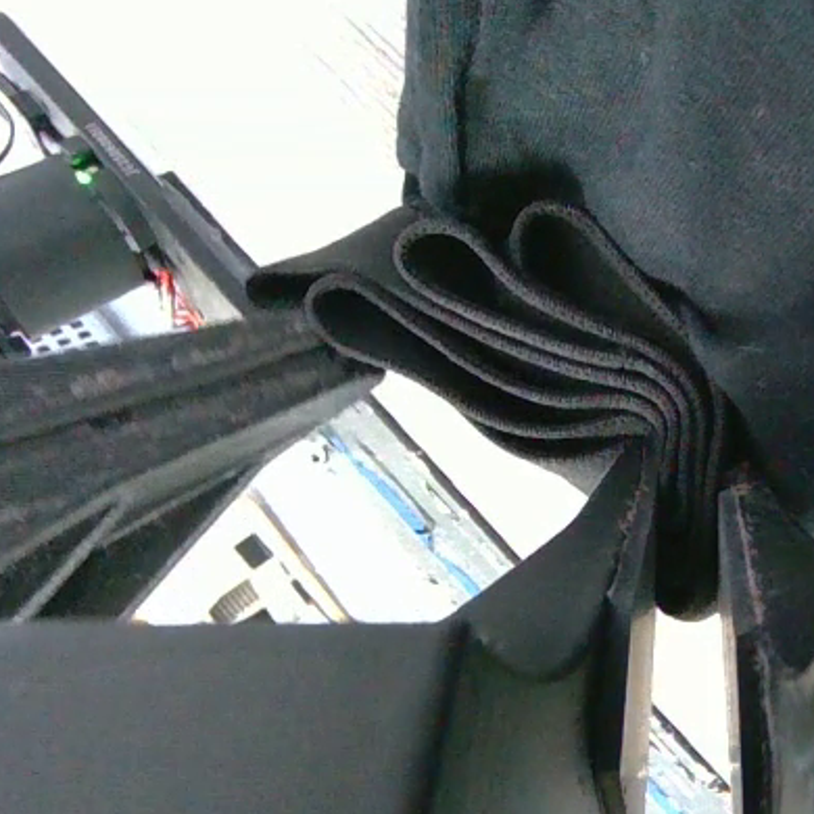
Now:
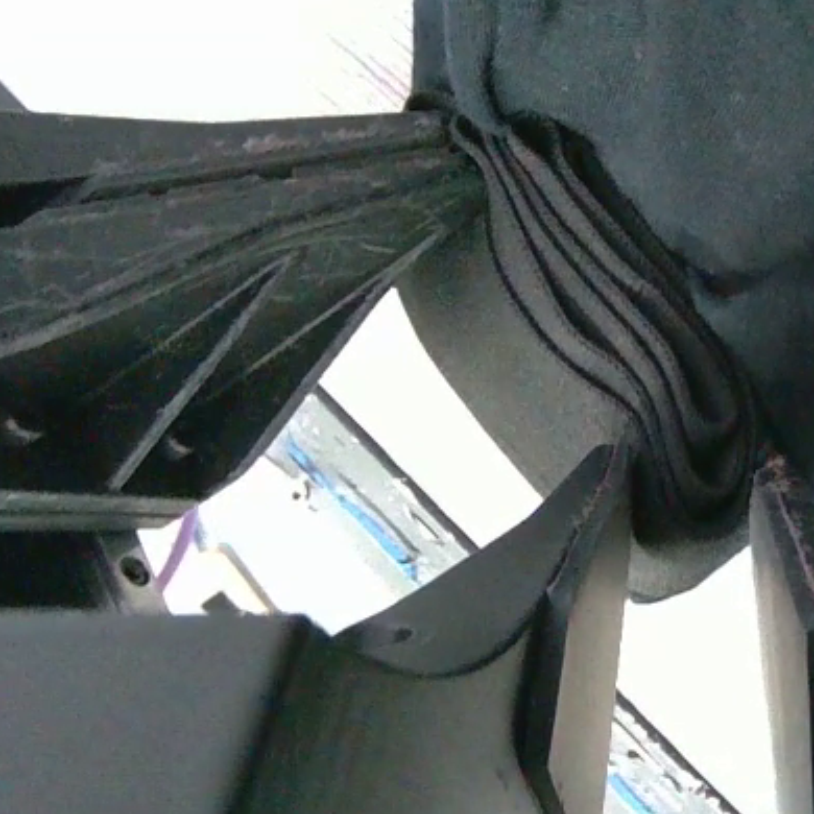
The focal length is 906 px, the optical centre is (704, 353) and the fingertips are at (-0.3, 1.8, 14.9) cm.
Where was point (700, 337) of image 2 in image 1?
[694, 381]
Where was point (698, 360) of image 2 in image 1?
[692, 396]
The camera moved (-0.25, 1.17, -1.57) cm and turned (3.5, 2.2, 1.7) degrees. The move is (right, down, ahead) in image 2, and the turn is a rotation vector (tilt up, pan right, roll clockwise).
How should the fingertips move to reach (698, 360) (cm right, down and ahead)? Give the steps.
Same point in image 1: (692, 396)
Lens distortion: small
Corrected for the turn = (692, 396) rotated by (-3.5, -2.2, -1.7) degrees = (659, 453)
Disparity in y = 453 - 360 = 93 px
Pixels from centre = 453 - 353 = 100 px
Depth = (focal length × move down - pixels from centre × move ahead) / disparity = (906 × 1.17 - 100 × (-1.57)) / 93 = (1060.02 - (-157)) / 93 = 1217.02 / 93 = 13.1 cm
Right of the camera = (x - centre x) × depth / focal length = (698 - 704) × 13.1 / 906 = -0.1 cm
Down from the camera = (y - centre y) × depth / focal length = (360 - 353) × 13.1 / 906 = 0.1 cm
From the fingertips = (right, down, depth) - fingertips = (-0.1, 0.1, 13.1) - (-0.3, 1.8, 14.9) = (0.2, -1.7, -1.8) cm
Between the fingers? no
